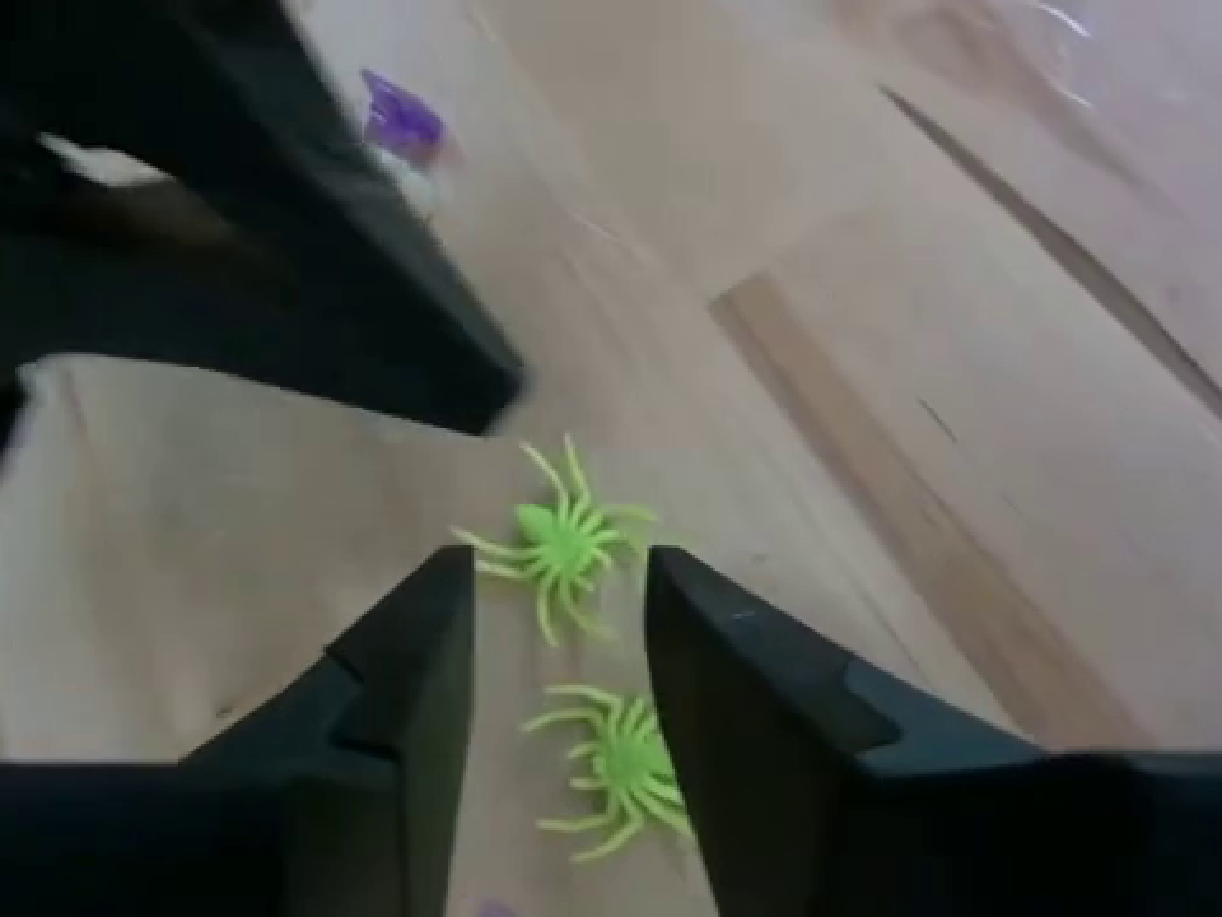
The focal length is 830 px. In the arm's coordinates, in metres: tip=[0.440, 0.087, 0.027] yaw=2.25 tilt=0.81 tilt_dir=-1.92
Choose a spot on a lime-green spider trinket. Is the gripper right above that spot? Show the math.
Lime-green spider trinket: at (632, 767)
Spot straight below the gripper: (644, 616)
Offset right in the picture ≈ -0.003 m
Offset up in the picture ≈ -0.022 m
Picture right, in the arm's axes = (cos(yaw), sin(yaw)) = (cos(2.25), sin(2.25)) = (-0.628, 0.778)
Picture up, in the arm's axes = (-sin(yaw), cos(yaw)) = (-0.778, -0.628)
Move = offset right * picture right + offset up * picture up = -0.003 * (-0.628, 0.778) + (-0.022) * (-0.778, -0.628) = (0.019, 0.011) m
New position = tip + move = (0.440, 0.087) + (0.019, 0.011) = (0.459, 0.098) m
Length of the move = sqrt(0.019^2 + 0.011^2) = 0.022 m
Lined up (within 0.02 m)? 0.022 >= 0.02, so no
